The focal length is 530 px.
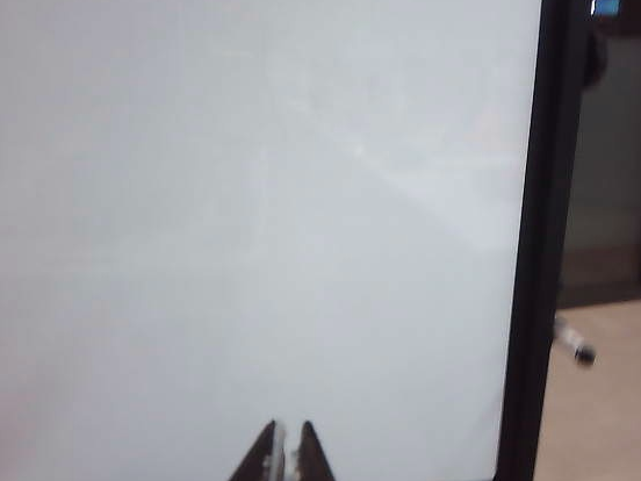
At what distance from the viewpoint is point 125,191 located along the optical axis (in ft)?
1.380

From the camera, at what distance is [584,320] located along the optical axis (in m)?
2.316

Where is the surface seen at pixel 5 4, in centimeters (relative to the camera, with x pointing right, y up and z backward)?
(-21.9, 16.5, -37.1)

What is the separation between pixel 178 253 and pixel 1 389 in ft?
0.610

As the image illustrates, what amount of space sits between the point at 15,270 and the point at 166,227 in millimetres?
120

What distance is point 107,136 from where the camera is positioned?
406mm

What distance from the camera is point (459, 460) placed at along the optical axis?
551 millimetres

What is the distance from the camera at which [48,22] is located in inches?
14.89

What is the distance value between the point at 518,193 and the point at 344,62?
196 mm

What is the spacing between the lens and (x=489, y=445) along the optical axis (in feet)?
1.809

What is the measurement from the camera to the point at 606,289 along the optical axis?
2.467m

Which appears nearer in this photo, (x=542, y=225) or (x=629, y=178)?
(x=542, y=225)

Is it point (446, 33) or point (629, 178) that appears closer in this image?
point (446, 33)

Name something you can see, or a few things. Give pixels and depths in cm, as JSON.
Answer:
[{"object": "very large glossy white whiteboard", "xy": [240, 203], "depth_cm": 43.7}]

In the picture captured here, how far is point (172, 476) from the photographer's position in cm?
50.4

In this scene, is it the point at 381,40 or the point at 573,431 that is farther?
the point at 573,431

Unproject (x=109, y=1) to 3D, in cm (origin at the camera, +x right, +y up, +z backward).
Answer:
(-15.0, 17.0, -37.9)

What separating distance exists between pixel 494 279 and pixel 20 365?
1.372ft
